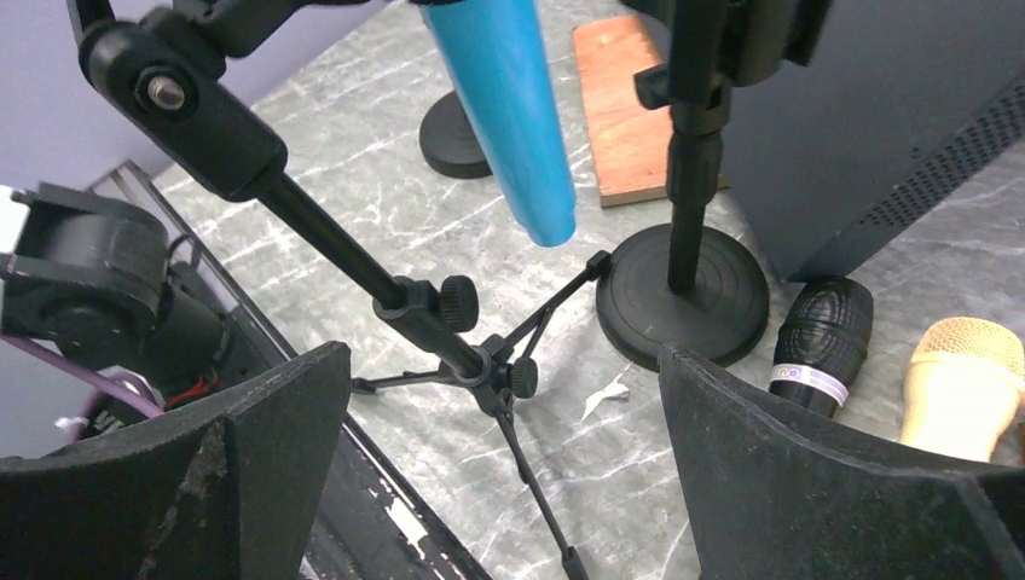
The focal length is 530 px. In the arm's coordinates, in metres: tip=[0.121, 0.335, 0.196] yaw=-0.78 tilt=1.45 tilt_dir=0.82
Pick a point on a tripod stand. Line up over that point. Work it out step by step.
Tripod stand: at (151, 61)
Going straight down, the gripper lands at: (585, 491)
Gap right in the image ≈ -0.047 m
Gap up in the image ≈ 0.025 m
Image right, in the arm's axes = (cos(yaw), sin(yaw)) = (cos(-0.78), sin(-0.78)) = (0.711, -0.703)
Image up, in the arm's axes = (-sin(yaw), cos(yaw)) = (0.703, 0.711)
Move = gap right × image right + gap up × image up = -0.047 × (0.711, -0.703) + 0.025 × (0.703, 0.711) = (-0.016, 0.051) m
Goal = tip + move = (0.121, 0.335) + (-0.016, 0.051) = (0.105, 0.386) m
Length of the move = √((-0.016)² + 0.051²) = 0.053 m
Lined up already (within 0.02 m)? 0.053 ≥ 0.02, so no
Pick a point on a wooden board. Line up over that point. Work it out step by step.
Wooden board: at (627, 129)
Going straight down, the gripper lands at: (585, 491)
Gap right in the image ≈ 0.054 m
Gap up in the image ≈ 0.271 m
Image right, in the arm's axes = (cos(yaw), sin(yaw)) = (cos(-0.78), sin(-0.78)) = (0.711, -0.703)
Image up, in the arm's axes = (-sin(yaw), cos(yaw)) = (0.703, 0.711)
Move = gap right × image right + gap up × image up = 0.054 × (0.711, -0.703) + 0.271 × (0.703, 0.711) = (0.229, 0.155) m
Goal = tip + move = (0.121, 0.335) + (0.229, 0.155) = (0.350, 0.490) m
Length of the move = √(0.229² + 0.155²) = 0.277 m
Lined up already (within 0.02 m)? 0.277 ≥ 0.02, so no
